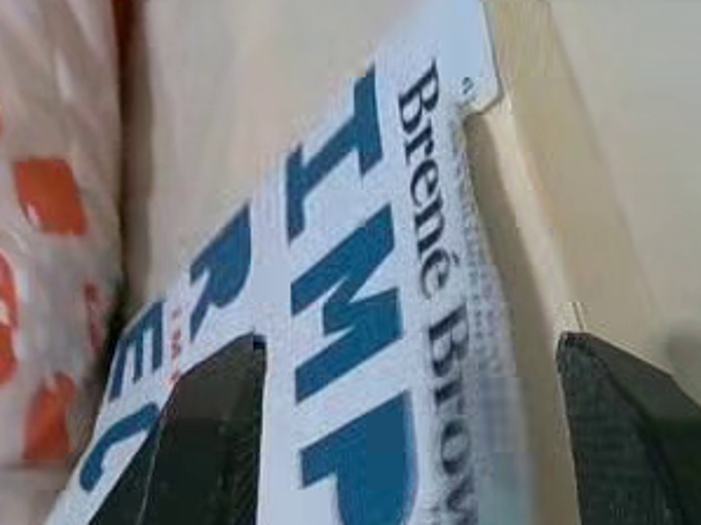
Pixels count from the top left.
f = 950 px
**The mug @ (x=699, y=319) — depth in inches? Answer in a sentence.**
There isn't a mug in this view.

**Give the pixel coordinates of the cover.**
(x=376, y=474)

